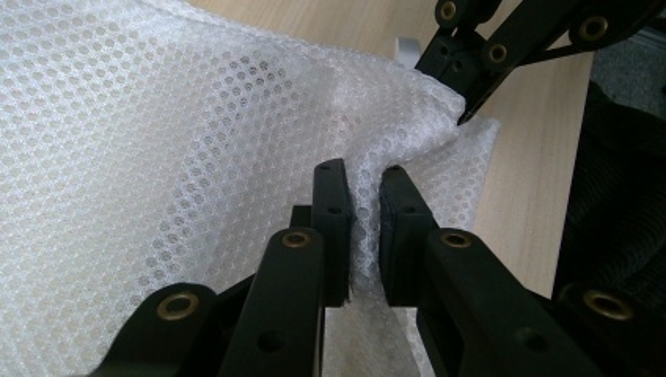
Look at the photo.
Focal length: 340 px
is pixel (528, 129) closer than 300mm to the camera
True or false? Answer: true
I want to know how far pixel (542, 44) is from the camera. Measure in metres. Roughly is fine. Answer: about 0.09m
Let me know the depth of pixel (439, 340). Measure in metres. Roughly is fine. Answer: about 0.07m
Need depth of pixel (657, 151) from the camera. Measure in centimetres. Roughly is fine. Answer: about 16cm
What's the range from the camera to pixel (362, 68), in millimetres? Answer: about 105mm
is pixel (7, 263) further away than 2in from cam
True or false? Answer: true
